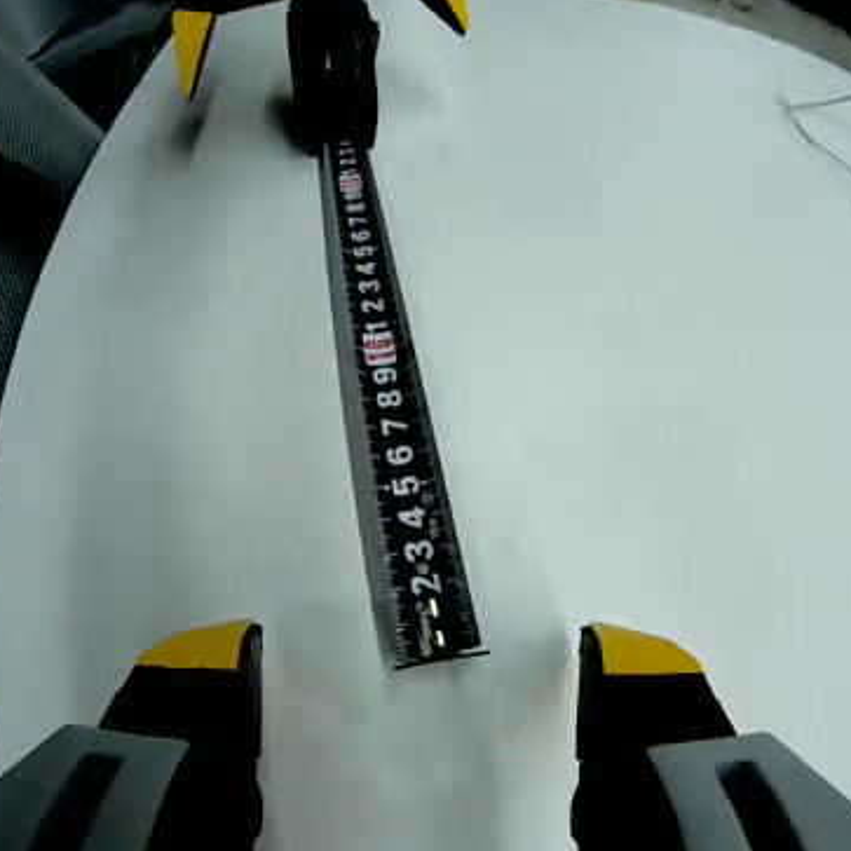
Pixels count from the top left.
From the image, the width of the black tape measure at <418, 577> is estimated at 2.6 centimeters.
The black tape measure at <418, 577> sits 13.4 centimeters from the camera.
